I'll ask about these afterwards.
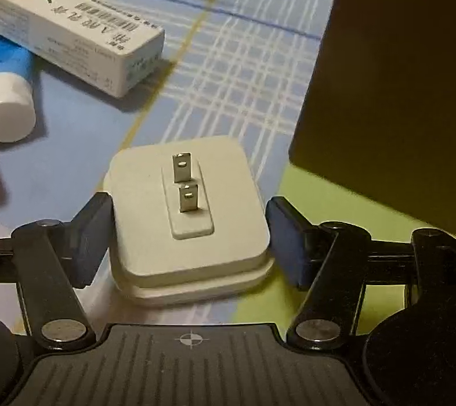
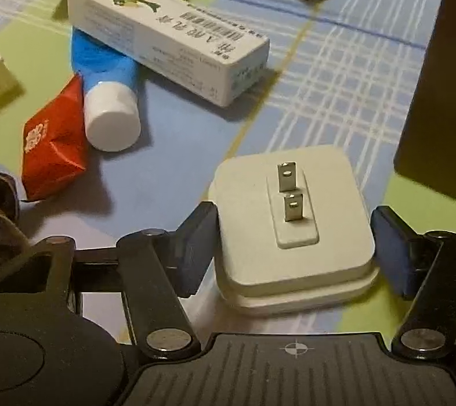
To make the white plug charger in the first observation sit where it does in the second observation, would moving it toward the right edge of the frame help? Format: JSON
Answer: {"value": "yes"}
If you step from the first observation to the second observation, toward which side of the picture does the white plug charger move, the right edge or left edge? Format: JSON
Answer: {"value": "right edge"}
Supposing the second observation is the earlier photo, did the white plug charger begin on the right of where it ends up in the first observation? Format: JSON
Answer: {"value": "yes"}
